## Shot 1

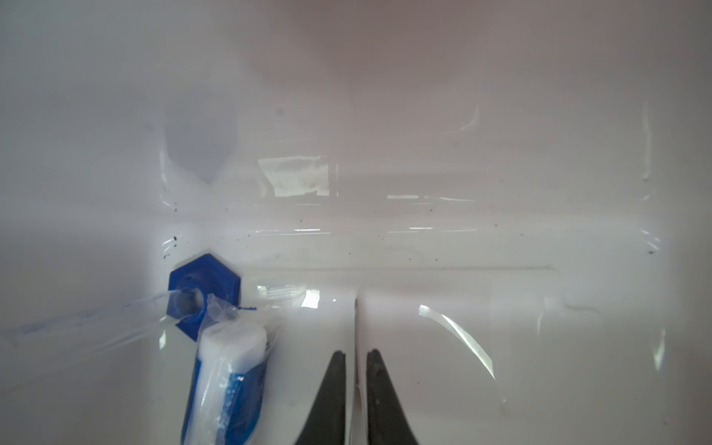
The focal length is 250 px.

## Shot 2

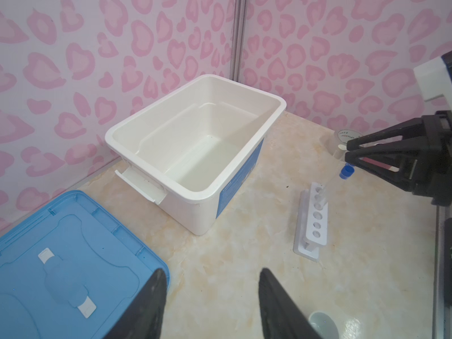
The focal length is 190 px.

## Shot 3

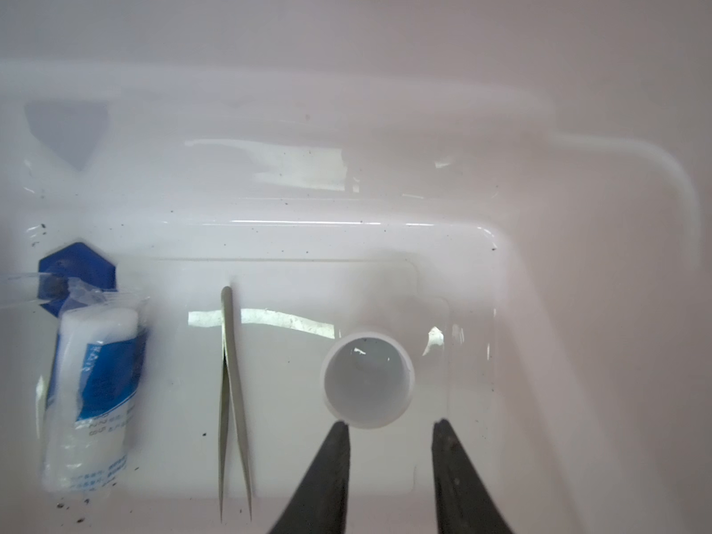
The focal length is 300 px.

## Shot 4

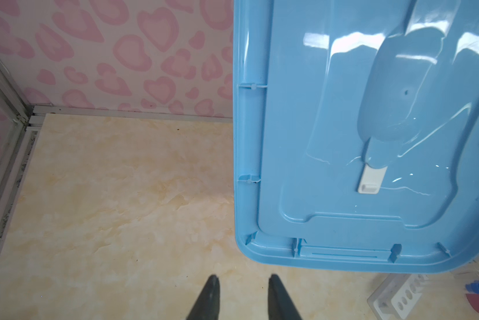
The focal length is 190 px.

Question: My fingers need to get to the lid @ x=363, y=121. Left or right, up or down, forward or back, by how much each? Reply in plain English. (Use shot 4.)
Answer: Getting the fingertips onto the lid @ x=363, y=121 requires moving 9.5 cm to the right, 5.5 cm up and 8.8 cm forward.

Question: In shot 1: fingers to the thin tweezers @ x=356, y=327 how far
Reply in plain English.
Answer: The straight-line distance between the gripper tips and the thin tweezers @ x=356, y=327 is 4.0 cm.

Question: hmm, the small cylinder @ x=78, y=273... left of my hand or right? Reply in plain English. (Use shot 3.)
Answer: Measured against the claw, the small cylinder @ x=78, y=273 lies left.

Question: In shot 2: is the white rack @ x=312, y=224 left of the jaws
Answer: No

